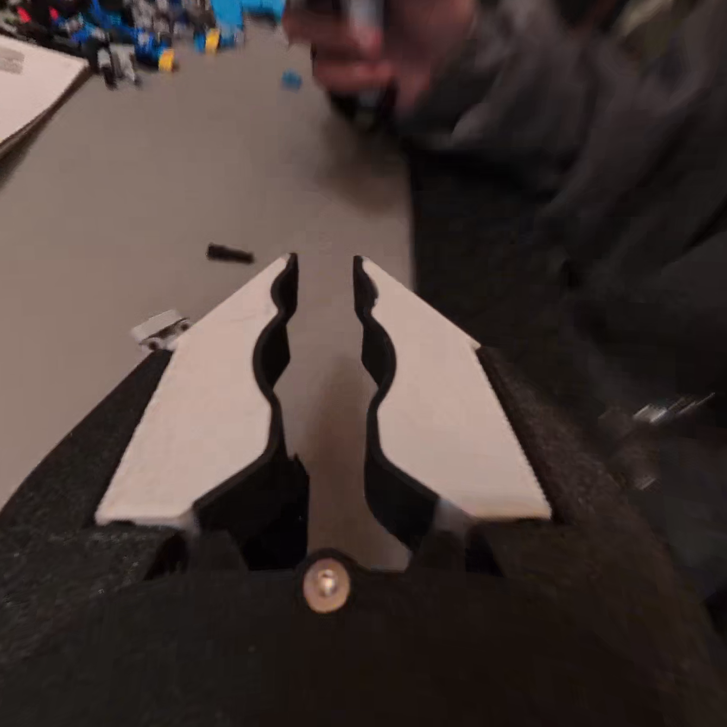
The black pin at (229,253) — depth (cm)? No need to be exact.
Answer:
22 centimetres
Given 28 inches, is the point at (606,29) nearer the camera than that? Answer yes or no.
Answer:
no
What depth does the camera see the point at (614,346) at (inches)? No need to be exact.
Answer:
12 inches
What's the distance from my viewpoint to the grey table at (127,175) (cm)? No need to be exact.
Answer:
23 centimetres
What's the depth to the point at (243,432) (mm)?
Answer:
76 millimetres
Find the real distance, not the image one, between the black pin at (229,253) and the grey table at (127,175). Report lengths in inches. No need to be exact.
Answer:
3 inches
